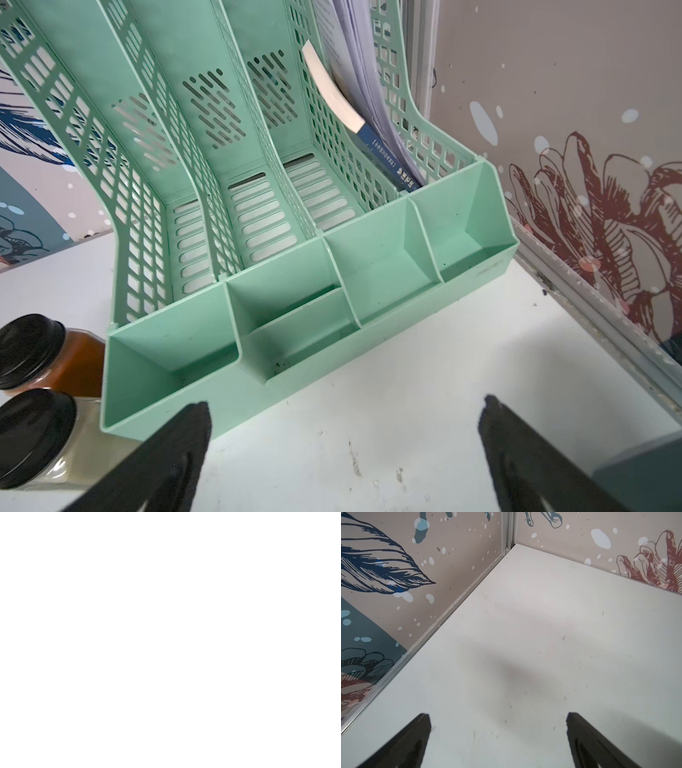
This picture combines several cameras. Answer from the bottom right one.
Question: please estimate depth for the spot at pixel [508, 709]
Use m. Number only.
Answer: 0.232

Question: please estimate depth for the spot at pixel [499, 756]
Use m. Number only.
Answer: 0.203

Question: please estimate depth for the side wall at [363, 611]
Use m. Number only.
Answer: 0.213

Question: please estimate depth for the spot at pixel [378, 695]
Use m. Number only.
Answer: 0.226

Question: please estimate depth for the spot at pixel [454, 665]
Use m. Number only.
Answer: 0.261

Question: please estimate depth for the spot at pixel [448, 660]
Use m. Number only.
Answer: 0.264

